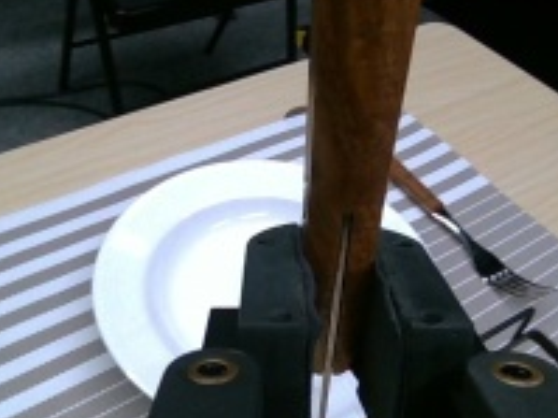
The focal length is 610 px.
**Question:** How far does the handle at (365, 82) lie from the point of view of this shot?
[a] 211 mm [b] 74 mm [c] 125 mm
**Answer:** [b] 74 mm

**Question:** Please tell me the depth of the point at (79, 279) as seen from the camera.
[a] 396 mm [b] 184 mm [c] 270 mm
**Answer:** [a] 396 mm

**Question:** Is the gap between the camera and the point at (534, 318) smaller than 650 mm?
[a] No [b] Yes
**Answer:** [b] Yes

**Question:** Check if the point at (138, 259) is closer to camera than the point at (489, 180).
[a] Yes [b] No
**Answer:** [a] Yes

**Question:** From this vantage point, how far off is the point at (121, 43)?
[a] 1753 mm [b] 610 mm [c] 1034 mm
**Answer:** [a] 1753 mm

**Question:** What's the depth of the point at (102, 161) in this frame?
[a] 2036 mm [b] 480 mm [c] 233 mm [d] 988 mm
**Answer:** [b] 480 mm

